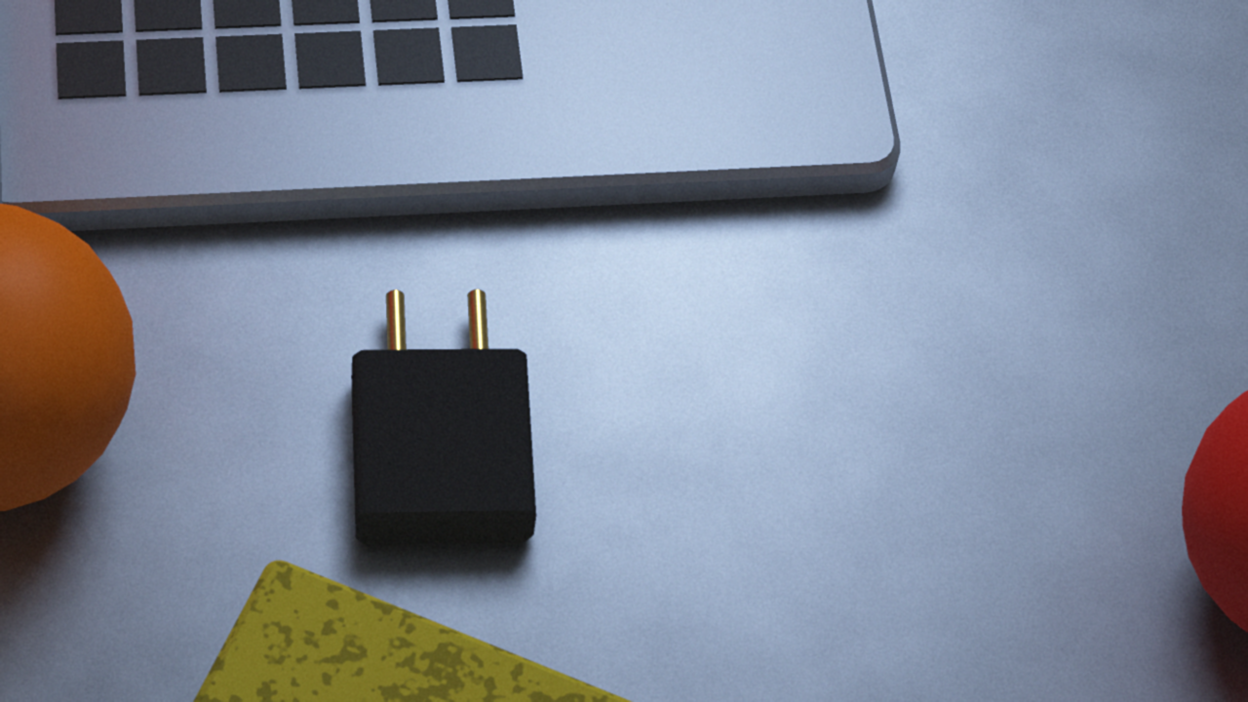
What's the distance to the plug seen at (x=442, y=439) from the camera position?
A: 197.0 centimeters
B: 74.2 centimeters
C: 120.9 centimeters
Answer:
B
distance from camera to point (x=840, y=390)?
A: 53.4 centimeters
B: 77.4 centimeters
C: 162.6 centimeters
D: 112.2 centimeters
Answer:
B
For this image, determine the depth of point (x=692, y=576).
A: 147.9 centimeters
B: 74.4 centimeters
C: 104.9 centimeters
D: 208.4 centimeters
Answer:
B
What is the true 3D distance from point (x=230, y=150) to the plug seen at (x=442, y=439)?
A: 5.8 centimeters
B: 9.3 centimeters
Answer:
B
